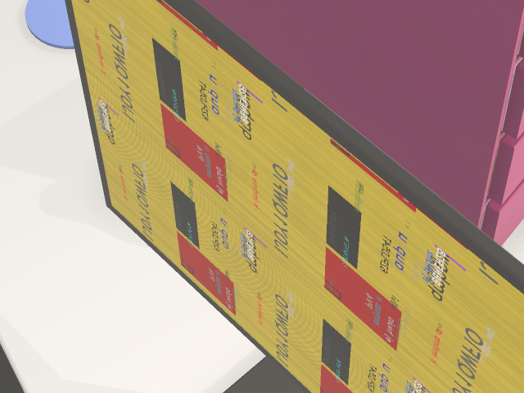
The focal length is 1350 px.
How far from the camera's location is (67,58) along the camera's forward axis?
1.23 metres

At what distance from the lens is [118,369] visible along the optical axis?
1049 mm

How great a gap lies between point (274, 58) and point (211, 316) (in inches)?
8.32

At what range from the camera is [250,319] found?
939mm

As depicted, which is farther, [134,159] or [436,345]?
[134,159]

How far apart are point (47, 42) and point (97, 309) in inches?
11.29

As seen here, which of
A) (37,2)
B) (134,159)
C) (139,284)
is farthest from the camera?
(37,2)

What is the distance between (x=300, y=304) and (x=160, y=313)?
0.830 ft

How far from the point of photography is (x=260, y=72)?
69.7 centimetres

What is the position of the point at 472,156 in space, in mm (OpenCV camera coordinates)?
(154, -29, 986)

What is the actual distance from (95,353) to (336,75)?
0.943ft

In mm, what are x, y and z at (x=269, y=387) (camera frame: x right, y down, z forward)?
(6, 146, 1027)

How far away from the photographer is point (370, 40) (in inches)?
38.11

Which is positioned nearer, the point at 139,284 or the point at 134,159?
the point at 134,159

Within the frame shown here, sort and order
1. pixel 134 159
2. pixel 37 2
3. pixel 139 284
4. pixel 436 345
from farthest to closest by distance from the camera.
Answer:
1. pixel 37 2
2. pixel 139 284
3. pixel 134 159
4. pixel 436 345

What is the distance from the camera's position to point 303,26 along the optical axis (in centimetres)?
101.1

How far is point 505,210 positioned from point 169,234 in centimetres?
26.7

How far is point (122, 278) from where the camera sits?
1096 mm

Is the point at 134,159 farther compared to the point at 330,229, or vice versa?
the point at 134,159

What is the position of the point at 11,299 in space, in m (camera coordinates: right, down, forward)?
(-0.203, 0.083, 1.087)

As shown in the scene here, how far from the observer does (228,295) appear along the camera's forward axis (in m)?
0.94

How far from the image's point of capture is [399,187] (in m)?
0.66

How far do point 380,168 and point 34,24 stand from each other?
2.176ft
